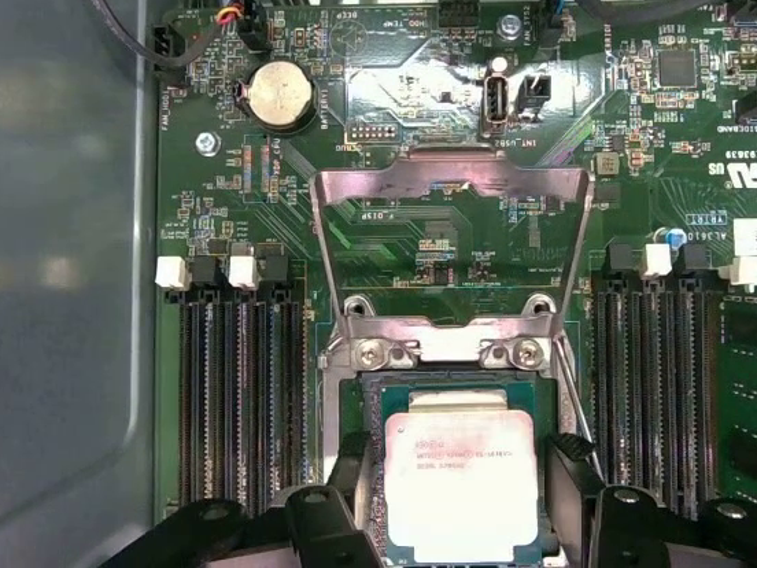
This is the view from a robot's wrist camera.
1. Any idea how wide the chip at pixel (675, 63) is in mm? Digits only.
11
2. Compute the depth of the green board at pixel (645, 95) in camera coordinates. (Unit: mm) Digits only.
168
